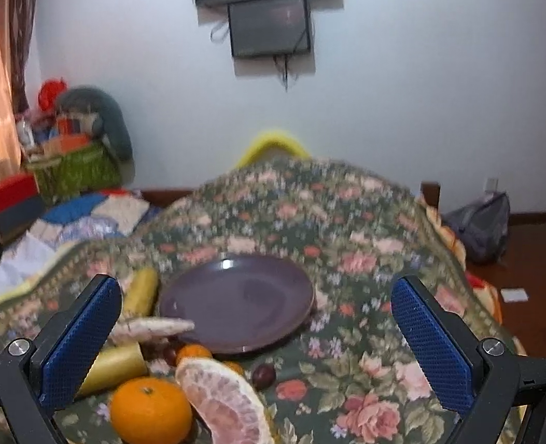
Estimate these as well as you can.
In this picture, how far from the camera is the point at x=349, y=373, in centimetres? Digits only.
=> 29.3
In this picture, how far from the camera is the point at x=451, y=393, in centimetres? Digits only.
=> 7.1
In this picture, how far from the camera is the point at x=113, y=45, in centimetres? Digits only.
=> 152.8
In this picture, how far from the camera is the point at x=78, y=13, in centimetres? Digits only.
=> 145.2
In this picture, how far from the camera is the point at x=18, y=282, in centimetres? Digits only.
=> 60.5
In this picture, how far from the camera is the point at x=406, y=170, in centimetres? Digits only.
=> 159.7
